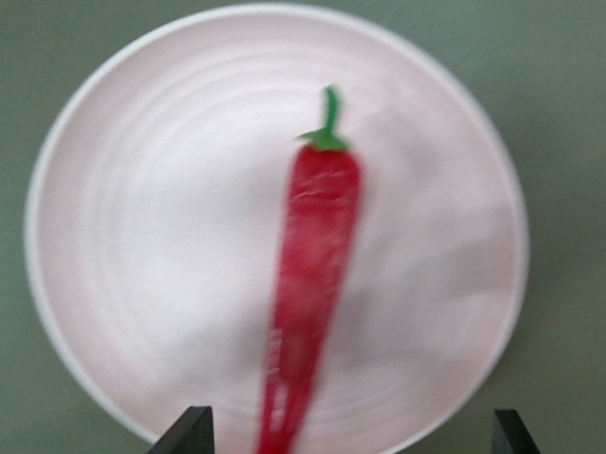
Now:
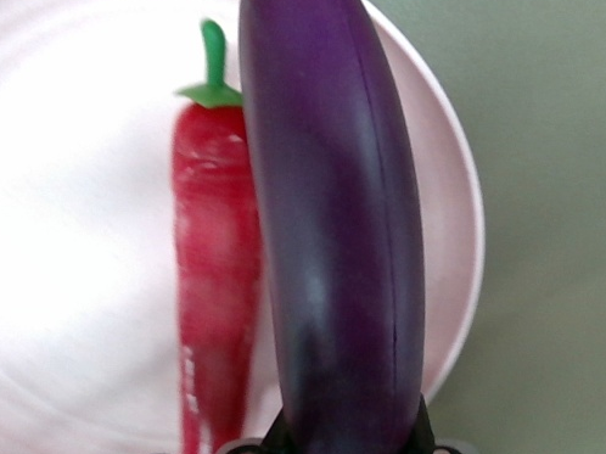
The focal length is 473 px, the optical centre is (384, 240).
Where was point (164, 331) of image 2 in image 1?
[260, 316]
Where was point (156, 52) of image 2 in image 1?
[286, 102]
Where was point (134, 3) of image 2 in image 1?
[276, 66]
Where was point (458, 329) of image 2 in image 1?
[495, 345]
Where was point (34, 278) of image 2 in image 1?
[172, 261]
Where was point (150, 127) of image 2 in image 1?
[273, 157]
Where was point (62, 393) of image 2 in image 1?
[177, 353]
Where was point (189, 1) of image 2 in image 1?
[315, 68]
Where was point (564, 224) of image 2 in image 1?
[599, 268]
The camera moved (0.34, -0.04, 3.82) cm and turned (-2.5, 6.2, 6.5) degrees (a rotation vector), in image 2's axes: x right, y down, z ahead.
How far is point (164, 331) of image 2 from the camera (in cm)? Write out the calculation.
Same point in image 1: (260, 316)
Lens distortion: small
Without the rotation = (260, 316) rotated by (2.5, -6.2, -6.5) degrees = (213, 314)
Parallax in x = 213 − 164 = 49 px
Pixels from centre = 213 − 384 = -171 px
Depth = (focal length × move right − pixels from centre × move ahead) / parallax = (473 × 0.34 − (-171) × 3.82) / 49 = (160.82 − (-653.22)) / 49 = 814.04 / 49 = 16.6 cm
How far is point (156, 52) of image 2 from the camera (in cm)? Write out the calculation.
Same point in image 1: (286, 102)
Lens distortion: small
Without the rotation = (286, 102) rotated by (2.5, -6.2, -6.5) degrees = (212, 90)
Parallax in x = 212 − 156 = 56 px
Pixels from centre = 212 − 384 = -172 px
Depth = (focal length × move right − pixels from centre × move ahead) / parallax = (473 × 0.34 − (-172) × 3.82) / 56 = (160.82 − (-657.04)) / 56 = 817.86 / 56 = 14.6 cm
